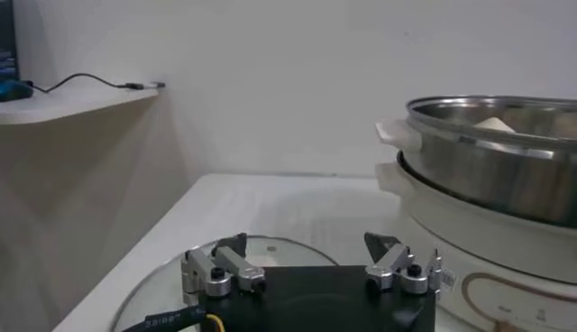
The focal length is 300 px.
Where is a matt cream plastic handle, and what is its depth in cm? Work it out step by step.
Pixel: (398, 135)
Edge pixels: (378, 135), (420, 135)
Apparent span = 420 − 378 = 42 px
True span ≈ 4.6 cm
Distance = focal length × true span ÷ apparent span = 300 × 4.6 ÷ 42 = 32.9 cm
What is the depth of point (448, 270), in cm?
31.4
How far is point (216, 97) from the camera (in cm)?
69.0
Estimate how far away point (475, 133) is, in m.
0.26
